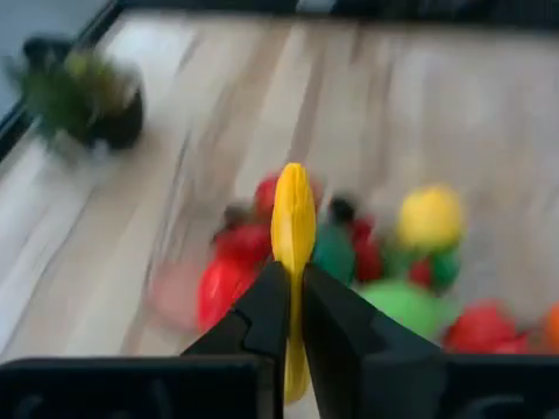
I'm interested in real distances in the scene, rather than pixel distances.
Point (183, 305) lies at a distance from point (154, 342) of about 3.6 cm.
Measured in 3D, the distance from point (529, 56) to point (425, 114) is 16.7 cm.
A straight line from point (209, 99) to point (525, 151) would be 34.0 cm long.
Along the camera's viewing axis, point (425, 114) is 41.9 cm out.
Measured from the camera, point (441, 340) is 27.8 cm away.
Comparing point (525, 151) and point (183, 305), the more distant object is point (525, 151).
